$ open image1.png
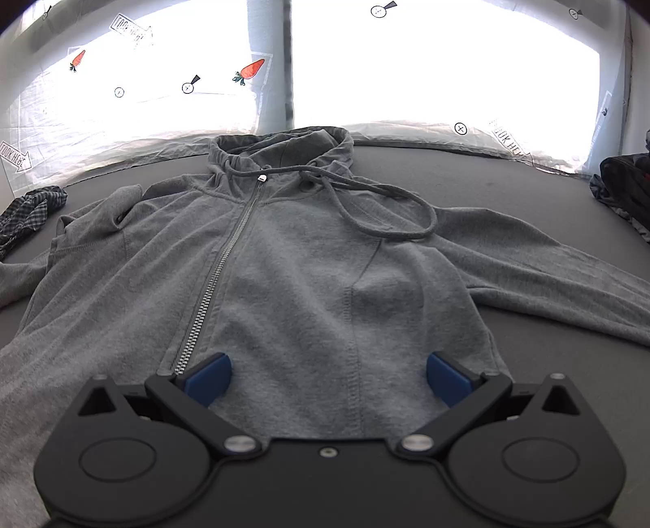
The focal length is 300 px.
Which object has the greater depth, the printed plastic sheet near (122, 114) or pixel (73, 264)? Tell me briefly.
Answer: Looks like the printed plastic sheet near (122, 114).
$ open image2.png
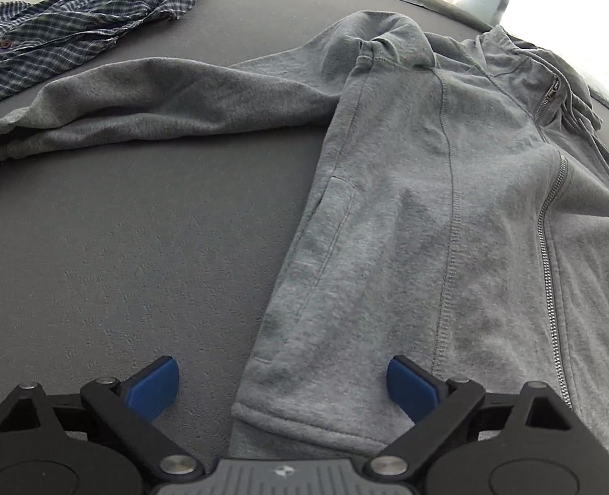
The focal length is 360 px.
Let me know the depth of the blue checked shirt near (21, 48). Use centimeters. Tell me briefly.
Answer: Approximately 24.7 cm.
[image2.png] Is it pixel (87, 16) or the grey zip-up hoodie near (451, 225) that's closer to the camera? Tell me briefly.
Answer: the grey zip-up hoodie near (451, 225)
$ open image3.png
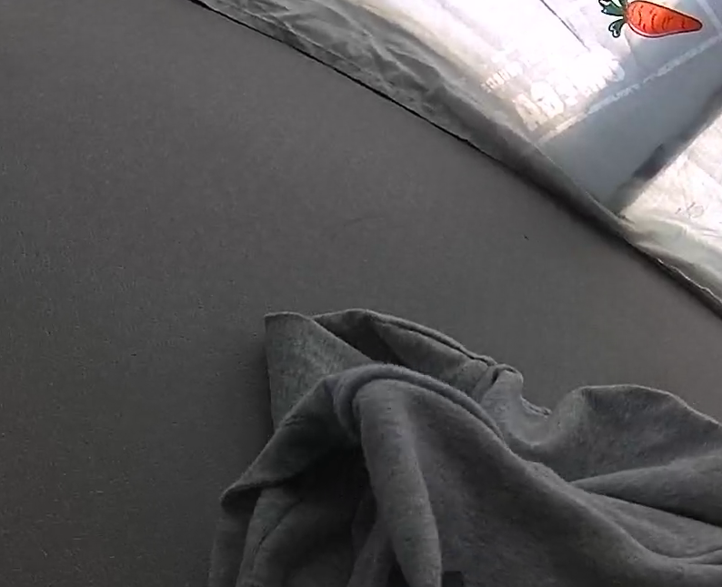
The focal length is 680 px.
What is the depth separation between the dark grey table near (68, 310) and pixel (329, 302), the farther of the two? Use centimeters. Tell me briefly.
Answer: Around 7.2 cm deeper.
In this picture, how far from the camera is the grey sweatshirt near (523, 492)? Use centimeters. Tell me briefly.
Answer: I'd say 17.6 cm.
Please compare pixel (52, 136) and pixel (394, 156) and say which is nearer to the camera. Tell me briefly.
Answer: Pixel (52, 136) is nearer.
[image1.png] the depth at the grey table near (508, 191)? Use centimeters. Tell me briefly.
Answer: It's about 39.2 cm away.
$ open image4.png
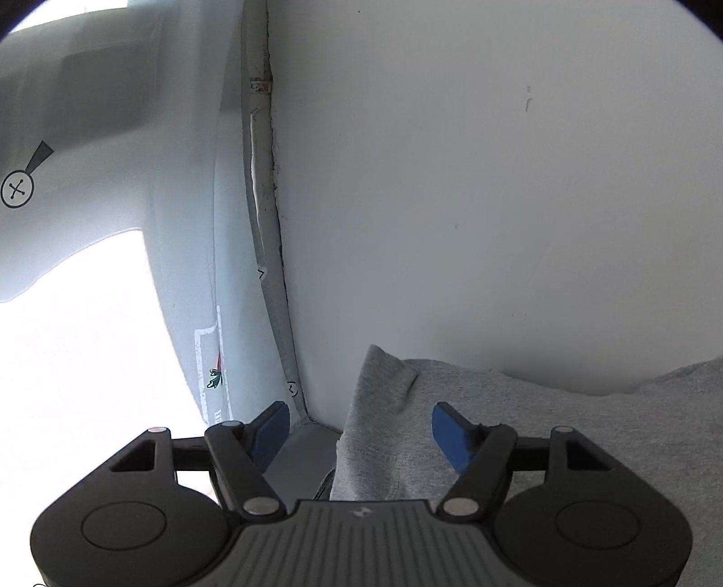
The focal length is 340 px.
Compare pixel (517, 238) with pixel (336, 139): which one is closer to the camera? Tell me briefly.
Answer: Pixel (517, 238) sits closer.
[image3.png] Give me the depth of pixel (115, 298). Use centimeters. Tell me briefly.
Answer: Pixel (115, 298) sits about 28.1 cm away.
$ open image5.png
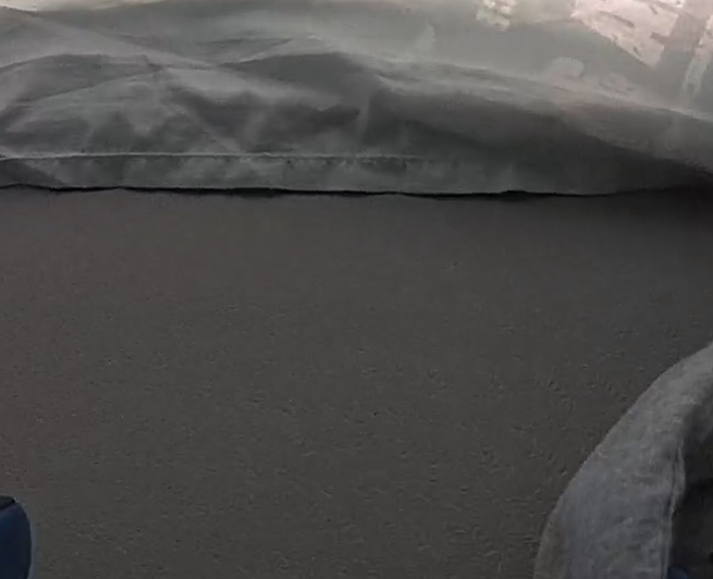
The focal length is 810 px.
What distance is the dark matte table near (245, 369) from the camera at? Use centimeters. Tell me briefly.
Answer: 19.6 cm.
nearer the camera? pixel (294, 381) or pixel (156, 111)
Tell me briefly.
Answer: Pixel (294, 381) is closer.
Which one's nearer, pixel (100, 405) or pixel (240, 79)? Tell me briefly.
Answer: Pixel (100, 405) is nearer.
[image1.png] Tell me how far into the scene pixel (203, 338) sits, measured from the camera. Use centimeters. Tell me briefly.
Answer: About 16.4 cm from the camera.
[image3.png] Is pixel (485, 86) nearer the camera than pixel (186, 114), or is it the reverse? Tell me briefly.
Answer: That's pixel (186, 114).
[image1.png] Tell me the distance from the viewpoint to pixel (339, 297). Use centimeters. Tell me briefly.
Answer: The depth is 18.7 cm.
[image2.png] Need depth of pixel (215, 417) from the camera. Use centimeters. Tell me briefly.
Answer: 14.2 cm, roughly.
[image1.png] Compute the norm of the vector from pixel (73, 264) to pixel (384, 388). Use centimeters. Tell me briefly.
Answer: roughly 28.8 cm
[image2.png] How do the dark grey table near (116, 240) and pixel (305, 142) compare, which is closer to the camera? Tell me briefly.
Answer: Pretty sure it's the dark grey table near (116, 240).
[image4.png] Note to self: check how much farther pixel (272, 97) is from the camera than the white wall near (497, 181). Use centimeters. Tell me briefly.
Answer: Just about 5.7 cm.
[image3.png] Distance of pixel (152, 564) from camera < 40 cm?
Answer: yes
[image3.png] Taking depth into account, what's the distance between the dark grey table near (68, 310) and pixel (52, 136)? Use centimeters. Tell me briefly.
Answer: Looks like 12.0 cm.
